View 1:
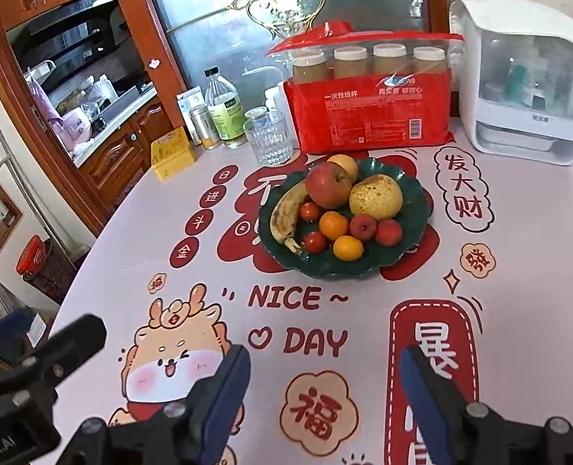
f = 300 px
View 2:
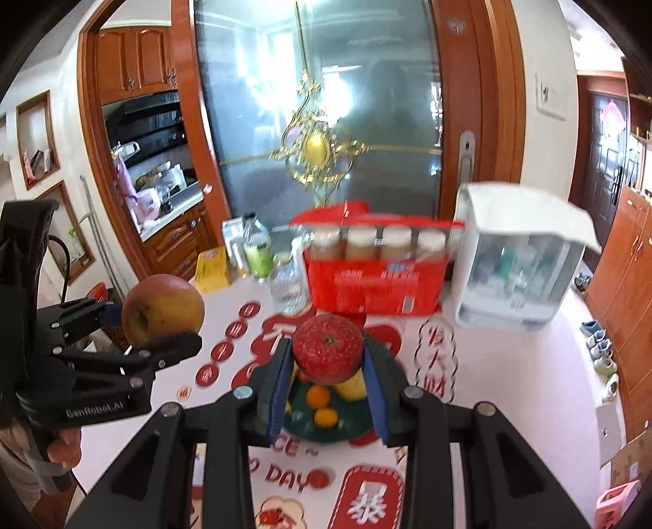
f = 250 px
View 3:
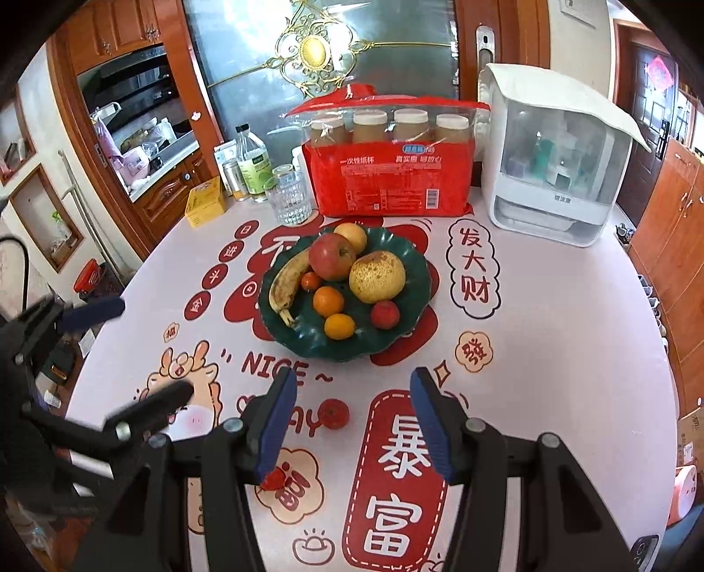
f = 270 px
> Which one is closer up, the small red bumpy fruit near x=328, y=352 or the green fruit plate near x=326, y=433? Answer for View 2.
The small red bumpy fruit.
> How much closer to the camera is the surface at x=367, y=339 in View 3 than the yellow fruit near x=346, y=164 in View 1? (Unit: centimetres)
12.0 cm.
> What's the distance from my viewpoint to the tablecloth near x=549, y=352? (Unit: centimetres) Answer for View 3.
27.2 cm.
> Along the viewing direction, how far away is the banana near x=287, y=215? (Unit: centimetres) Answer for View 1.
40.0 cm.
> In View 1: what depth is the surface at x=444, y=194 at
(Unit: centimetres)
40.3 cm.
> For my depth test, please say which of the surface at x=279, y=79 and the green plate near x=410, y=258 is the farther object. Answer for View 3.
The surface at x=279, y=79.
